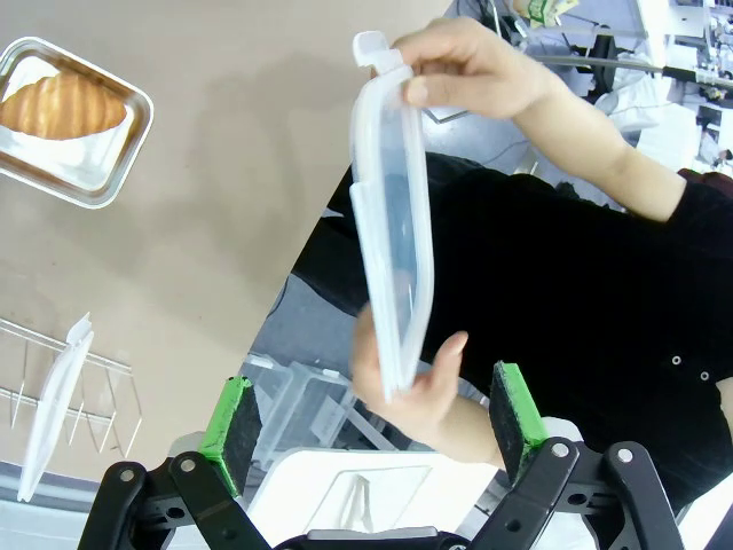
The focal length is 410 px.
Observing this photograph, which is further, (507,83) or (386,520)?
(386,520)

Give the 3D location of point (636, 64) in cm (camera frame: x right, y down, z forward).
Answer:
(124.9, -101.4, 145.4)

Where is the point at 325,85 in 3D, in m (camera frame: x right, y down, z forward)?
(-0.056, -0.269, 0.522)

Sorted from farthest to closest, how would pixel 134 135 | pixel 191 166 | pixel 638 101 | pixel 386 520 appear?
1. pixel 638 101
2. pixel 386 520
3. pixel 191 166
4. pixel 134 135

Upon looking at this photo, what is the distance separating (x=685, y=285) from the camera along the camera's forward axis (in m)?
0.345

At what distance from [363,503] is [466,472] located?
0.554 metres

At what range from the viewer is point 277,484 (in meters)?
0.733

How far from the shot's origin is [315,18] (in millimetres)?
474

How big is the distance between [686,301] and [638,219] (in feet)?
0.378

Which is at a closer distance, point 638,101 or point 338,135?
point 338,135

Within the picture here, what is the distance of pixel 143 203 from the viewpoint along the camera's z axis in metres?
0.426

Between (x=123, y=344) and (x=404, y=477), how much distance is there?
0.849m

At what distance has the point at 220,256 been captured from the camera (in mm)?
513

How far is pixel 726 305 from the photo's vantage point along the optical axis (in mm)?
308

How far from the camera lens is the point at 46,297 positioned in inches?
14.86

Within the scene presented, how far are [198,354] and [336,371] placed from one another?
57.64 inches

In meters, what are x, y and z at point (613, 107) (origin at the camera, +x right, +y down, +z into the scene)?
(1.548, -1.106, 2.137)

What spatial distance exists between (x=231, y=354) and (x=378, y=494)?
64.4cm

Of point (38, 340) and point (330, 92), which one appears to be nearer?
point (38, 340)

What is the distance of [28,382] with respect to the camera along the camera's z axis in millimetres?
382

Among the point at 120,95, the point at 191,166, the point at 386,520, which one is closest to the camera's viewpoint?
the point at 120,95

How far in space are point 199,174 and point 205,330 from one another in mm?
208

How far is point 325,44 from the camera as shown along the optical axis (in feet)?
1.631
